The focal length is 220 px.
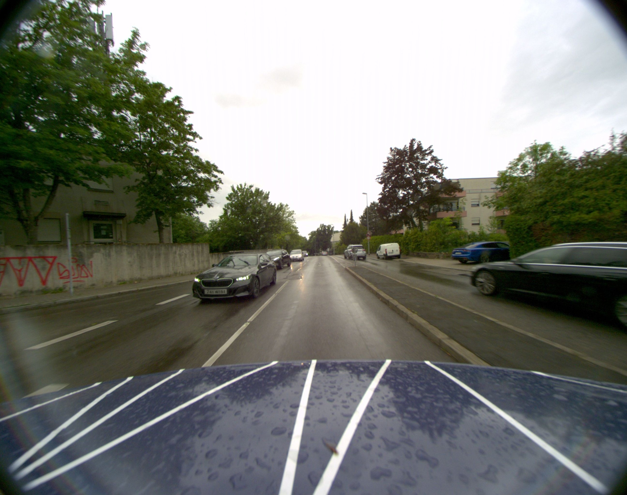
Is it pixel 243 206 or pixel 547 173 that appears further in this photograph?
pixel 243 206

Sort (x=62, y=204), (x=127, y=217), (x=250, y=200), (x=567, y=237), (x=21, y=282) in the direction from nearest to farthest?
(x=21, y=282) < (x=567, y=237) < (x=62, y=204) < (x=127, y=217) < (x=250, y=200)

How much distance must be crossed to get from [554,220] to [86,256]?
20.8m

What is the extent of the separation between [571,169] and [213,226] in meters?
43.7

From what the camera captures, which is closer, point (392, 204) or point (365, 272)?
point (365, 272)

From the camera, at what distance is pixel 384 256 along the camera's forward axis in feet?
79.6

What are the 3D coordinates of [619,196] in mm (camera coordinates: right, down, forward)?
(10989, -1920, 7933)

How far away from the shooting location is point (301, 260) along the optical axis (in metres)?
28.2

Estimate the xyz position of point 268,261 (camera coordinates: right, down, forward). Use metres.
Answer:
(-2.11, 0.52, 9.93)

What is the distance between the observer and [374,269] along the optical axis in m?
14.5

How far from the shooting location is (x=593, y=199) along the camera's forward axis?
27.7 feet

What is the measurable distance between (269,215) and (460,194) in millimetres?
27928

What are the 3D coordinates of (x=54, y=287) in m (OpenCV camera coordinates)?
(-10.66, 1.55, 9.01)

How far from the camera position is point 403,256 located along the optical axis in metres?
25.6

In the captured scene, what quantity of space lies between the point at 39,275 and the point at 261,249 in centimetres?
3368

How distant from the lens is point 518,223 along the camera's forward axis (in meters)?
11.3

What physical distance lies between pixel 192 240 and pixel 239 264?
36937mm

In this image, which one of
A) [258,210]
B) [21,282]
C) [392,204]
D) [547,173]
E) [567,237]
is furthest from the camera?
[258,210]

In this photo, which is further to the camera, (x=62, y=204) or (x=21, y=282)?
(x=62, y=204)

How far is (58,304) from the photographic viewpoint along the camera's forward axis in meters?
7.70

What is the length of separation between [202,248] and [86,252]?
6.72 m

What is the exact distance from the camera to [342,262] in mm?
22303

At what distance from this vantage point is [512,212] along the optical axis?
12730 mm
